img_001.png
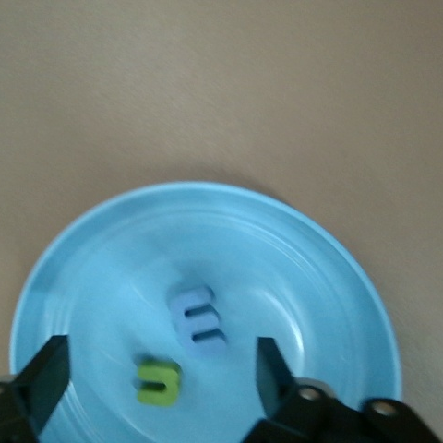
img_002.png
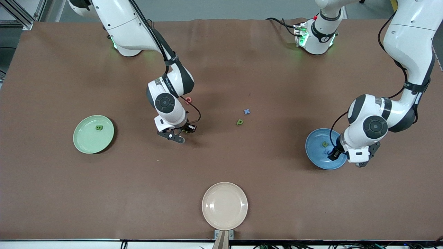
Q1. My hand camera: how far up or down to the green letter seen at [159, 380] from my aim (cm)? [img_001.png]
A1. down: 2.8

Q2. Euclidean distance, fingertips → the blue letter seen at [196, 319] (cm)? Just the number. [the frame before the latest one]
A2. 3.4

